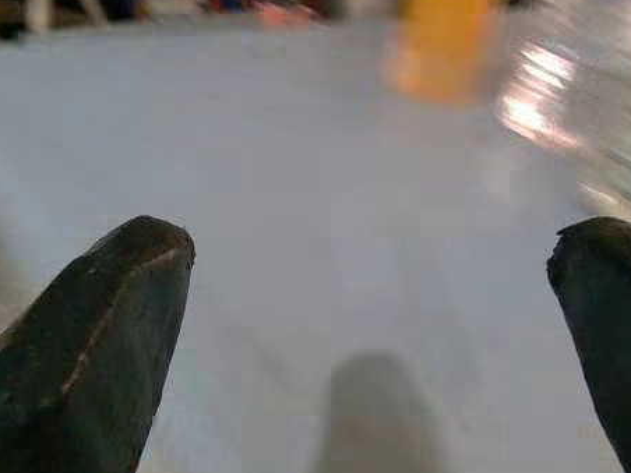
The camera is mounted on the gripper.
Guess how far point (313,472) is from the lens. I need it in mm.
152

At what distance from the camera does point (420,384) appear? I need it in mm.
174

distance camera point (73,182)
I need it in mm.
246

